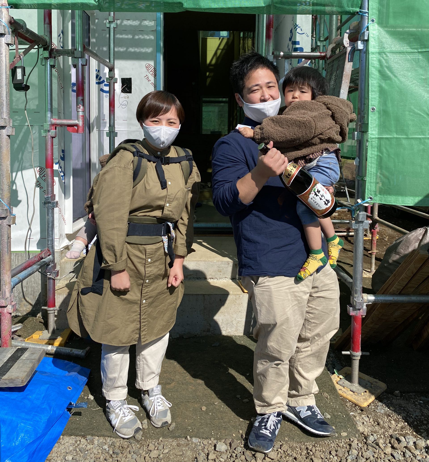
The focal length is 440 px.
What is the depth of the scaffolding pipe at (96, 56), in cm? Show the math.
Endpoints: (83, 48), (113, 68)
Actual span ~ 32.3 cm
Span in pixels = sqrt((113 - 83)**2 + (68 - 48)**2) = 36 px
Distance = focal length * actual span / span in pixels = 440 * 32.3 / 36 = 394.8 cm
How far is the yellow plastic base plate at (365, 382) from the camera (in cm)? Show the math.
Endpoints: (332, 375), (376, 397)
Actual span ~ 33.2 cm
Span in pixels = sqrt((376 - 332)**2 + (397 - 375)**2) = 49 px
Distance = focal length * actual span / span in pixels = 440 * 33.2 / 49 = 298.1 cm
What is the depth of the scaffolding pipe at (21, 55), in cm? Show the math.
Endpoints: (9, 67), (35, 42)
Actual span ~ 25.3 cm
Span in pixels = sqrt((35 - 9)**2 + (67 - 42)**2) = 36 px
Distance = focal length * actual span / span in pixels = 440 * 25.3 / 36 = 309.2 cm
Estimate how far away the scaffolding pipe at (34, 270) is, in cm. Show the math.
Endpoints: (10, 284), (52, 256)
Actual span ~ 36.4 cm
Span in pixels = sqrt((52 - 10)**2 + (284 - 256)**2) = 50 px
Distance = focal length * actual span / span in pixels = 440 * 36.4 / 50 = 320.3 cm
